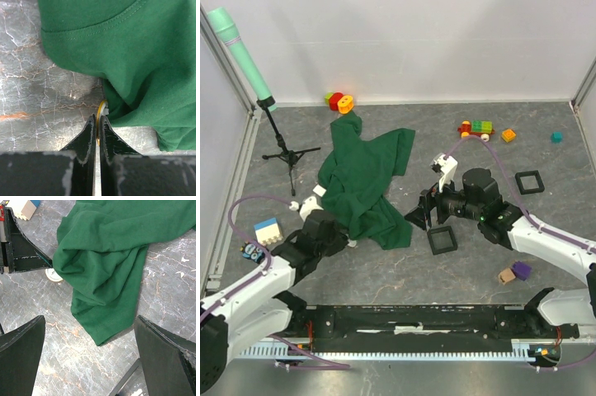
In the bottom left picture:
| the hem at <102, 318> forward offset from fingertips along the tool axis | 7.5 cm |
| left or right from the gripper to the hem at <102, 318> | right |
